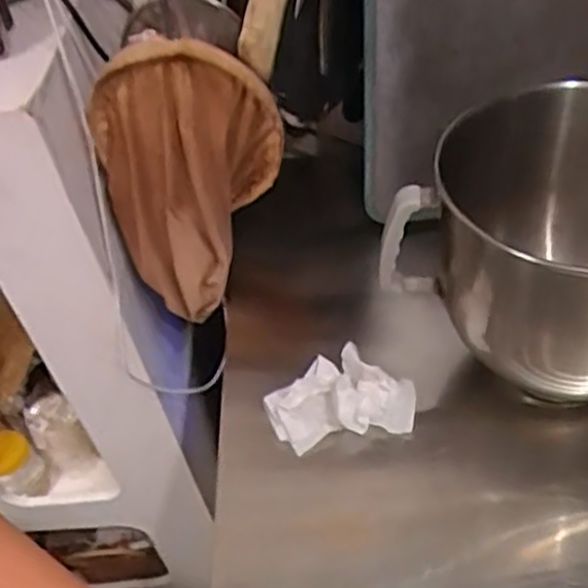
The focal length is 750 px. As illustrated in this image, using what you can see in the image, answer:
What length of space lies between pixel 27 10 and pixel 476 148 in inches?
19.49

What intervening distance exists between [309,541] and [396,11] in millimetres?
950

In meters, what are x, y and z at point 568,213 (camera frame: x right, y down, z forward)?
(0.264, -0.077, 0.698)

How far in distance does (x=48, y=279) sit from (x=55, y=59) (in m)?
0.22

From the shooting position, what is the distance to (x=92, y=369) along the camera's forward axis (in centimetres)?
90.9

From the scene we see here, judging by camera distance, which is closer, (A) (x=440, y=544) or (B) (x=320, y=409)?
(B) (x=320, y=409)

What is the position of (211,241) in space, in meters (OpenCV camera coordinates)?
(-0.083, -0.054, 0.792)

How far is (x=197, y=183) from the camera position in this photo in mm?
779

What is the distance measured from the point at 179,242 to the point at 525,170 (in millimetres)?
358

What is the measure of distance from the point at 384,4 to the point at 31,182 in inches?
14.34

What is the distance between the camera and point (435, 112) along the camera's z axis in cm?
71.9

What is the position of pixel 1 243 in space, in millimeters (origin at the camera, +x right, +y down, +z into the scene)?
(-286, -49, 774)

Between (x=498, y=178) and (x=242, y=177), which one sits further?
(x=242, y=177)

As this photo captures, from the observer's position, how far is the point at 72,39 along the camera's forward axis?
0.80 meters

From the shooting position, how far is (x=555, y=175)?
2.232 ft

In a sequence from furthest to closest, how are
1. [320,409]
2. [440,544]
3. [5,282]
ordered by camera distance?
[440,544], [5,282], [320,409]

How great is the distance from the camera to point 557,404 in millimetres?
650

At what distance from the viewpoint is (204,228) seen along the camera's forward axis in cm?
79.0

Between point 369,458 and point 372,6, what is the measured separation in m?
0.77

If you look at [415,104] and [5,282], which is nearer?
[415,104]

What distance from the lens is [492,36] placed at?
0.69 m

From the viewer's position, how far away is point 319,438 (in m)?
0.65

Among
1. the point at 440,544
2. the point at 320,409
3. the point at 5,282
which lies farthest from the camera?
the point at 440,544
